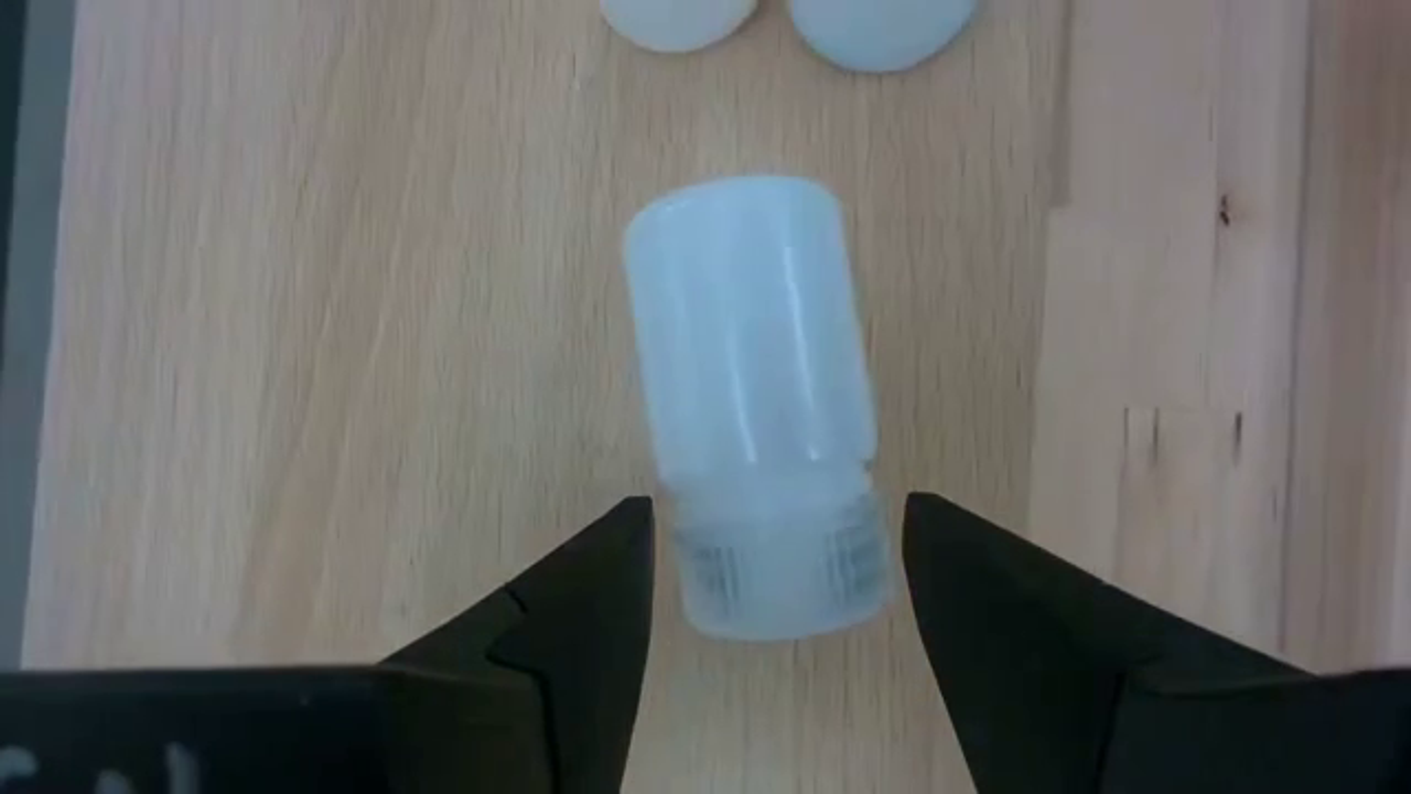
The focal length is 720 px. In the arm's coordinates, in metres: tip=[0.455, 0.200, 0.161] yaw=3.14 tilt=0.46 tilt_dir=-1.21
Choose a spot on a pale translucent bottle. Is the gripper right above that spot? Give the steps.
Pale translucent bottle: at (746, 331)
Where the gripper would land: (778, 529)
Gap right in the image: about -0.004 m
Gap up in the image: about 0.029 m
Image right, in the arm's axes = (cos(yaw), sin(yaw)) = (cos(3.14), sin(3.14)) = (-1.000, 0.002)
Image up, in the arm's axes = (-sin(yaw), cos(yaw)) = (-0.002, -1.000)
Move = gap right * image right + gap up * image up = -0.004 * (-1.000, 0.002) + 0.029 * (-0.002, -1.000) = (0.004, -0.029) m
New position = tip + move = (0.455, 0.200) + (0.004, -0.029) = (0.459, 0.171) m
Length of the move = sqrt(0.004^2 + (-0.029)^2) = 0.029 m
Lined up (within 0.02 m)? 0.029 >= 0.02, so no
